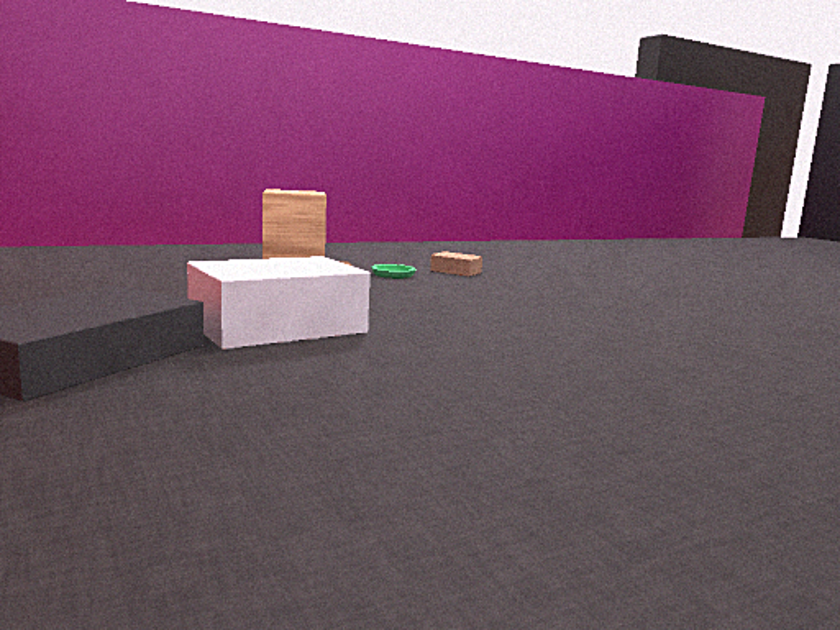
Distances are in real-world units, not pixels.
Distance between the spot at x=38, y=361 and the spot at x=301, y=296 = 0.195 m
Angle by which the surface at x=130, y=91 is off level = 90°
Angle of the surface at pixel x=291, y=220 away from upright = 0°
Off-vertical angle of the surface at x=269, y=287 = 1°
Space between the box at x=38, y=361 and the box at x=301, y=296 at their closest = 0.009 m
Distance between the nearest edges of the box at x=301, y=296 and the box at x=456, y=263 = 0.288 m
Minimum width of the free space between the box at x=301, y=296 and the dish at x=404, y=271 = 0.200 m
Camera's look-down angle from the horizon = 13°
